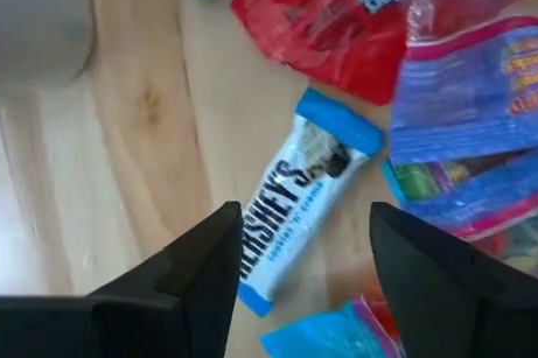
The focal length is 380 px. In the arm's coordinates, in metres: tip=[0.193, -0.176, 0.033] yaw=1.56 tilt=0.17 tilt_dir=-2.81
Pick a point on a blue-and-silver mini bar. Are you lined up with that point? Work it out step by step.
Blue-and-silver mini bar: at (298, 197)
Spot straight below the gripper: (305, 186)
Gap right in the picture ≈ -0.002 m
Gap up in the picture ≈ -0.004 m
Picture right, in the arm's axes = (cos(yaw), sin(yaw)) = (cos(1.56), sin(1.56)) = (0.011, 1.000)
Picture up, in the arm's axes = (-sin(yaw), cos(yaw)) = (-1.000, 0.011)
Move = gap right * picture right + gap up * picture up = -0.002 * (0.011, 1.000) + (-0.004) * (-1.000, 0.011) = (0.004, -0.002) m
Goal = tip + move = (0.193, -0.176) + (0.004, -0.002) = (0.197, -0.178) m
Distance to move = sqrt(0.004^2 + (-0.002)^2) = 0.004 m
Lined up (within 0.02 m)? 0.004 < 0.02, so yes
